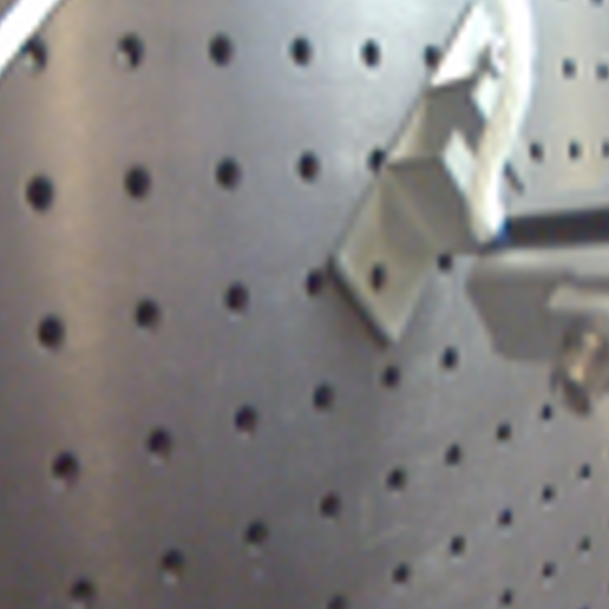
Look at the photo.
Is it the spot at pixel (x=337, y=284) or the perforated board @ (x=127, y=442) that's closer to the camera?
The perforated board @ (x=127, y=442) is closest.
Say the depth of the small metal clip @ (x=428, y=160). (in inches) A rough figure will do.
Somewhere near 7 in.
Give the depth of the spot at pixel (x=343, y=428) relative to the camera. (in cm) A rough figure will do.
Somewhere near 20 cm.
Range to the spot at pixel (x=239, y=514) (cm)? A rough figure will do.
The spot at pixel (x=239, y=514) sits about 18 cm away.
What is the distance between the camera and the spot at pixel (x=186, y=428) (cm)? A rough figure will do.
Depth: 17 cm.
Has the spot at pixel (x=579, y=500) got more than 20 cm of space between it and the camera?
Yep.
